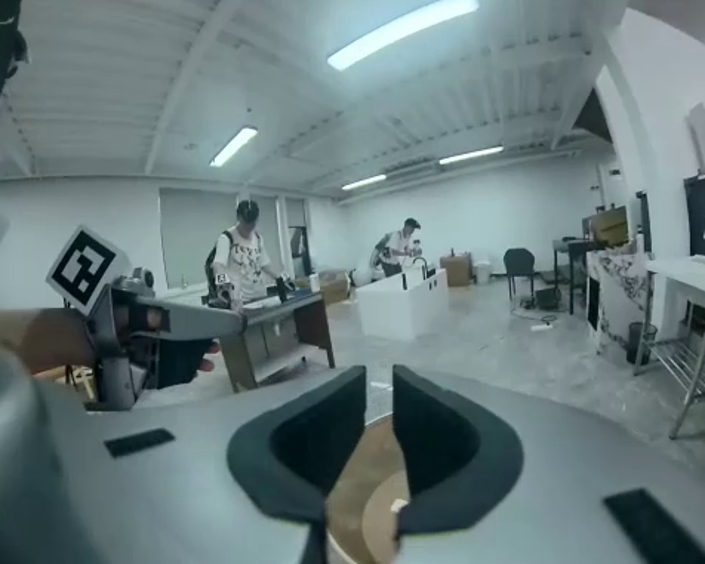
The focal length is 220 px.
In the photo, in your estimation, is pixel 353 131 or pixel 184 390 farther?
pixel 353 131

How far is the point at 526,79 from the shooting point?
148.2 centimetres

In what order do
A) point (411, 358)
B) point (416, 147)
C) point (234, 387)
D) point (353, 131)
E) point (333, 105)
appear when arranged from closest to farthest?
point (234, 387) < point (411, 358) < point (333, 105) < point (353, 131) < point (416, 147)

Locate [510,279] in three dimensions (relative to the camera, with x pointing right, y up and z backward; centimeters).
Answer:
(226.9, 0.0, -276.0)

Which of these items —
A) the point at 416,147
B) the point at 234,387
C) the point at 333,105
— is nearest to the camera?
the point at 234,387

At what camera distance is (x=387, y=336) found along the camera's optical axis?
97.07 inches

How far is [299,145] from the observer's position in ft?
9.636

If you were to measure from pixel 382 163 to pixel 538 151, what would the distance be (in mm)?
3123

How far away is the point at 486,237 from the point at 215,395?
16.576 feet

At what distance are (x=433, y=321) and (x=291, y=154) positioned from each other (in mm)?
3186

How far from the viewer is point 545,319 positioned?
194.8cm

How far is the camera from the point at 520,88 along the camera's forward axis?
1.665 metres

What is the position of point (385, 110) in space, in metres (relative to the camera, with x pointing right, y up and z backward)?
(0.353, 1.999, -2.131)

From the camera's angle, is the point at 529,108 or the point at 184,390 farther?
the point at 529,108

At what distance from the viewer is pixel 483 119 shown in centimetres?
250.6

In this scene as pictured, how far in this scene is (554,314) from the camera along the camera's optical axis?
1987 mm

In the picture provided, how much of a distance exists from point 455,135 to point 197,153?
415.9 cm

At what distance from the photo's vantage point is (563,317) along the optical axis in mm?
1840

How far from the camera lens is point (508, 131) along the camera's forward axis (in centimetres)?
247.8

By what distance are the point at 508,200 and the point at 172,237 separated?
20.777 ft

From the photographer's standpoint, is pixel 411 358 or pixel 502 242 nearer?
pixel 411 358

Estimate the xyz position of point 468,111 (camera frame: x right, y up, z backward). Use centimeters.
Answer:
(161.7, 240.5, -235.7)

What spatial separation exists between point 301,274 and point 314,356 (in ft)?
11.049
